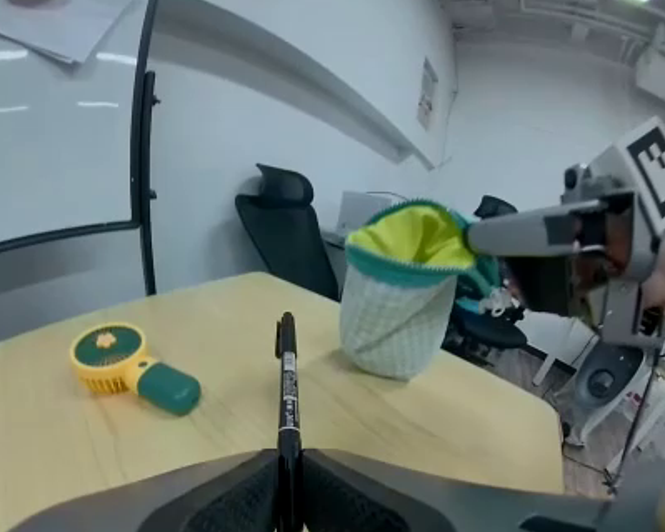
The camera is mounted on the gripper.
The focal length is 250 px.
- What's the as-the-crow-flies distance from the surface at 289,150 to the pouch seen at 399,307?
- ~114.6 centimetres.
- Who's closer to the camera, the pouch seen at 399,307 or the surface at 289,150?
- The pouch seen at 399,307.
- Estimate the distance from the camera to the surface at 370,289.
- ~20.1 centimetres.
